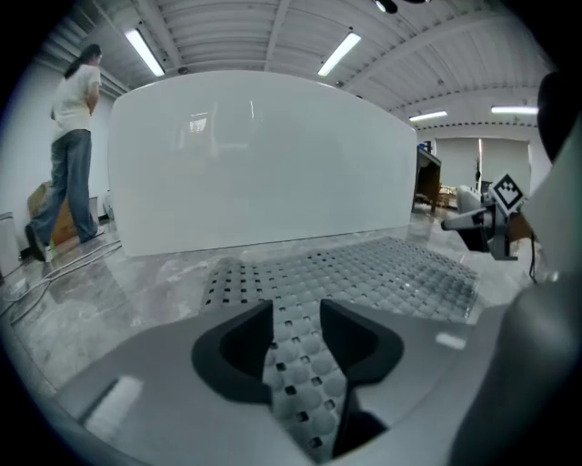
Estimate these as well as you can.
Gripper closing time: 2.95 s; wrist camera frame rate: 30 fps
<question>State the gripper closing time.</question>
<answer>2.95 s</answer>
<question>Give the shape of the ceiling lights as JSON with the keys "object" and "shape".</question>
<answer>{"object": "ceiling lights", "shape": "long, narrow rectangles"}</answer>
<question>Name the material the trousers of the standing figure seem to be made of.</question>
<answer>Denim, it seems.</answer>
<question>Along the viewing direction, how far away is the point at 298,107?</question>
<answer>~32.9 cm.</answer>
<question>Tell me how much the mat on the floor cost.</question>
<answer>Can't tell from the photo.</answer>
